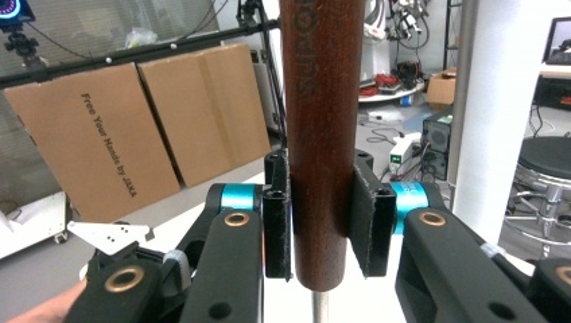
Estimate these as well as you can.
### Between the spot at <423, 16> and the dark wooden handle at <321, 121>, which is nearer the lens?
the dark wooden handle at <321, 121>

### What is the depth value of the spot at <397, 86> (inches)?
119.3 inches

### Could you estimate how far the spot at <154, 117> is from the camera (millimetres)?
2022 millimetres

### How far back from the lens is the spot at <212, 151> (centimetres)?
220.9 centimetres

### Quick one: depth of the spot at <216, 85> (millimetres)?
2083 millimetres

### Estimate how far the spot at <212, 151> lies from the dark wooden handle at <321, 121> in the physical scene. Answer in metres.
2.204 metres

